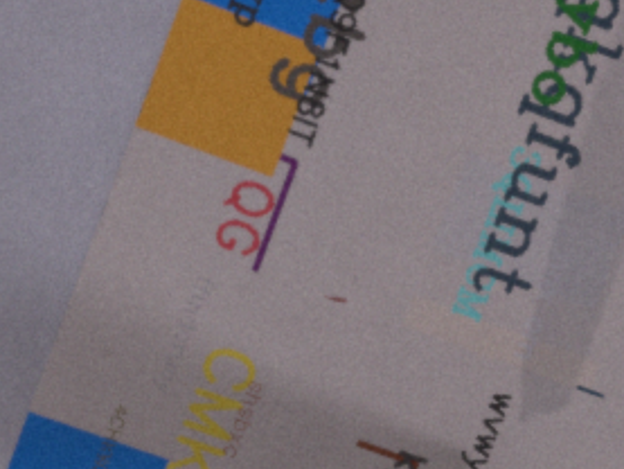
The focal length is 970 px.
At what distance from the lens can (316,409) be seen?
0.494 ft

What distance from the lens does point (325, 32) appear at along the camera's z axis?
14.4 centimetres

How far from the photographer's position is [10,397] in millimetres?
142

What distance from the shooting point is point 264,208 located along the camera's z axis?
0.145m

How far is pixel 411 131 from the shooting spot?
14.8 cm

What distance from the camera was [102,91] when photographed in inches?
5.46
